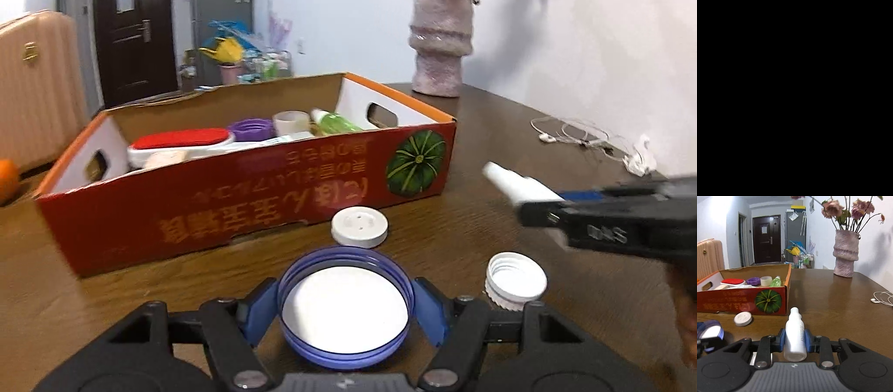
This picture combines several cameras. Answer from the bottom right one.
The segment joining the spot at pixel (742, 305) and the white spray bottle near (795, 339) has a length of 16.7 centimetres.
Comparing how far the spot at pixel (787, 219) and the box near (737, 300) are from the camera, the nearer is the box near (737, 300).
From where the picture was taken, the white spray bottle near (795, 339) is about 12.4 centimetres away.
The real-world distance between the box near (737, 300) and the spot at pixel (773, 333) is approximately 11.1 centimetres.
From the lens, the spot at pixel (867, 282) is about 48.7 centimetres away.
